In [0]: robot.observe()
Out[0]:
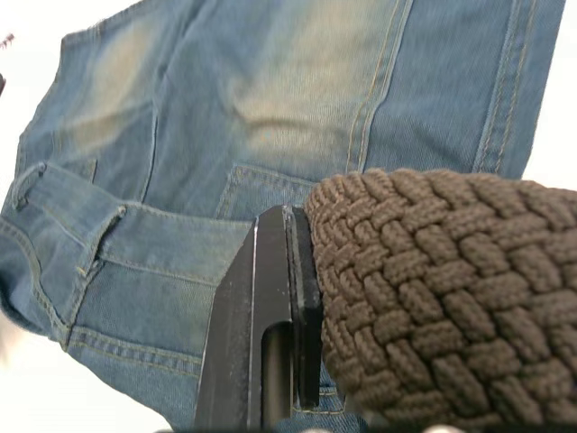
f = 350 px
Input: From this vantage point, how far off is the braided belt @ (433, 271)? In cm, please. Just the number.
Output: 5.8
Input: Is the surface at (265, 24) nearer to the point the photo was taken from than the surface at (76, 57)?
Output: yep
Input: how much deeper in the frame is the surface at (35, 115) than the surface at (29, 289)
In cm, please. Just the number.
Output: 19.5
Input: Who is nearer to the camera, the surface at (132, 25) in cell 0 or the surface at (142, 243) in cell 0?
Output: surface at (142, 243) in cell 0
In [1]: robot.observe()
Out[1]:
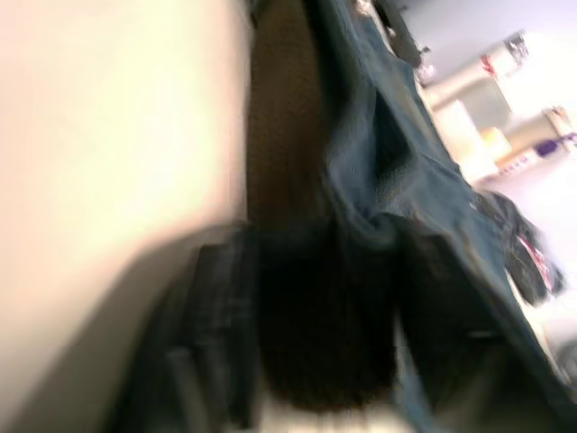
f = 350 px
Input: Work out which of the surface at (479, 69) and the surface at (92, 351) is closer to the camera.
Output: surface at (92, 351)
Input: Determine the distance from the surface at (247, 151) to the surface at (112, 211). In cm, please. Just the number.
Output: 5.6
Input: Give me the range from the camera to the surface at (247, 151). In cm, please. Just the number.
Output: 12.2
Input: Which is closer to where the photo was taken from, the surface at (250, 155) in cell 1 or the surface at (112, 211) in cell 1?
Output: surface at (112, 211) in cell 1
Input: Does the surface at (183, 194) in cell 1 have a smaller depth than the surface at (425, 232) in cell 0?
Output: nope
